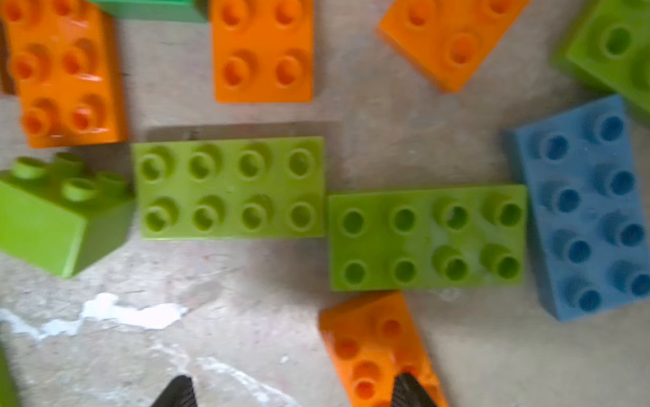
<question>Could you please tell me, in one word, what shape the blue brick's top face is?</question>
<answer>Rectangular</answer>
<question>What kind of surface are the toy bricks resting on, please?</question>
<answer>A worn, greyish surface with whitish marks</answer>
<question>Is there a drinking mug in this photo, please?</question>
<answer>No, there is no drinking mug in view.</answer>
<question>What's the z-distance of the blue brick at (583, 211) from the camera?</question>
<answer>12.3cm</answer>
